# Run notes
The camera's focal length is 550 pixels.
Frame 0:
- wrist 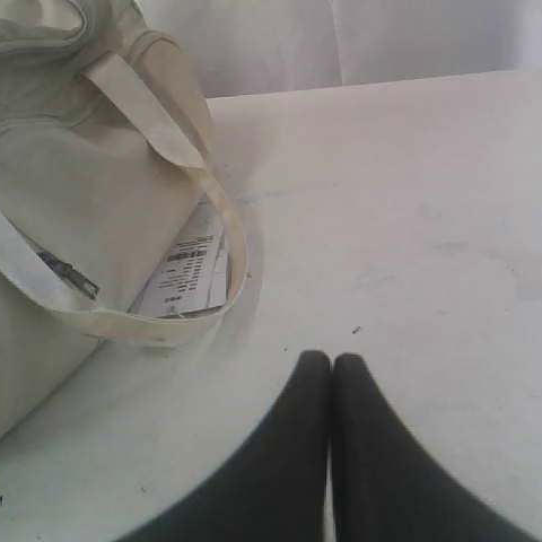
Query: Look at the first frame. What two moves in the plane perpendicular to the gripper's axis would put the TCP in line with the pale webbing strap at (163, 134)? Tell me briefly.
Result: That's 4.4 inches to the left and 0.4 inches up.
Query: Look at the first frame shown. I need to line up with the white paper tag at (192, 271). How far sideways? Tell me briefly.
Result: Looks like 3.9 inches to the left.
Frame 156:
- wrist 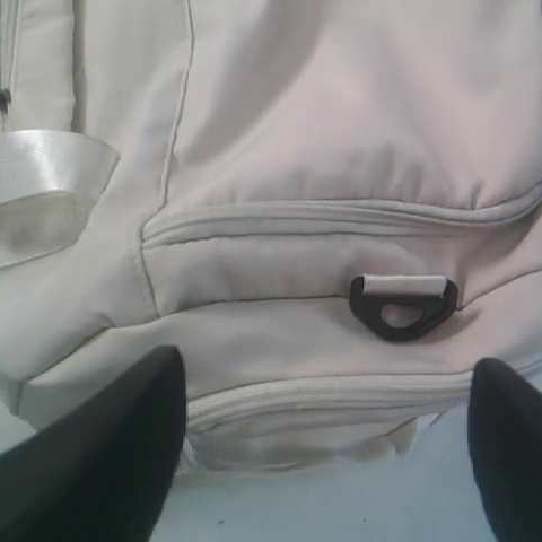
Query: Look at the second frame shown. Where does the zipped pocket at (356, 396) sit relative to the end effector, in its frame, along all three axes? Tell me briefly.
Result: 0.5 inches to the right, 2.9 inches down and 4.0 inches forward.
